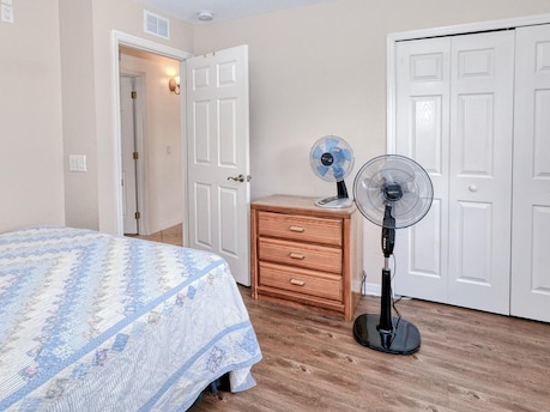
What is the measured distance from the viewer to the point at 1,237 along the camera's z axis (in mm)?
2227

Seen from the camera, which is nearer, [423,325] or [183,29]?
[423,325]

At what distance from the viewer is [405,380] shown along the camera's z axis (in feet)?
7.12

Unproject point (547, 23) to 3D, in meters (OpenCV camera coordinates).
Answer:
(1.69, -1.15, 2.71)

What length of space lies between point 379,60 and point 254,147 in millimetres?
1222

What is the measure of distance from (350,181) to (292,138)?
60 cm

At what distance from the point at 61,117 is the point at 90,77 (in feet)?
1.34

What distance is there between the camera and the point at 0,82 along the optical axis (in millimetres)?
2394

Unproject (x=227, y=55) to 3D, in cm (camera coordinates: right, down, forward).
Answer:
(-39, -121, 321)

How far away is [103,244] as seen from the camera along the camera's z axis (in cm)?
207

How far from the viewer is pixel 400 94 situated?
3.08 meters

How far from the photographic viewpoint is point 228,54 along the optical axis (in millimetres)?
3203

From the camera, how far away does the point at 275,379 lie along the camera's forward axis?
2.12 meters

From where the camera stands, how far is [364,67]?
10.3 ft

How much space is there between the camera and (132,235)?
16.7 ft

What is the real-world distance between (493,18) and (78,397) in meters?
3.17

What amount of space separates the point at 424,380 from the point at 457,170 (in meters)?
1.51

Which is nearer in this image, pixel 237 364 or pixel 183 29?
pixel 237 364

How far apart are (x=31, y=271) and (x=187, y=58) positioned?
250 centimetres

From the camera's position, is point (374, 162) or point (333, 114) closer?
point (374, 162)

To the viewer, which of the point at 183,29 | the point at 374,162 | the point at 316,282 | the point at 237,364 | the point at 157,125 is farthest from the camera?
the point at 157,125

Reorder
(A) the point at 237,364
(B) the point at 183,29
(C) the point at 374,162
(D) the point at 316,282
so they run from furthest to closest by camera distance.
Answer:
1. (B) the point at 183,29
2. (D) the point at 316,282
3. (C) the point at 374,162
4. (A) the point at 237,364

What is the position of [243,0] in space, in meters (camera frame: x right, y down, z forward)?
(-0.25, -1.59, 3.08)
